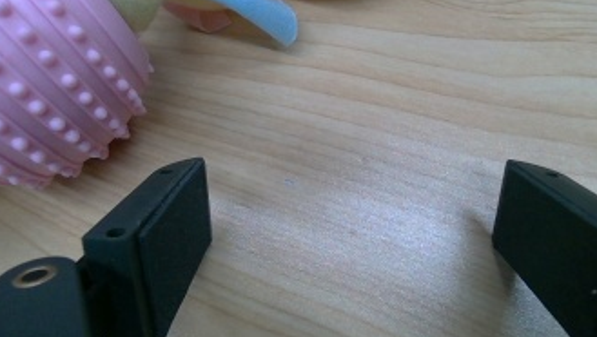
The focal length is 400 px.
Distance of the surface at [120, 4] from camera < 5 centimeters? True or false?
False

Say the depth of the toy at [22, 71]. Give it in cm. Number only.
8

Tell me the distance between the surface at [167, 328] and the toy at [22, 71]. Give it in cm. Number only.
5

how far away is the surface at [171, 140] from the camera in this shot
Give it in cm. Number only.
12

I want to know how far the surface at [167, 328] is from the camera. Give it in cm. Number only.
7

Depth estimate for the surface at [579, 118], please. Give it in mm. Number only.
114

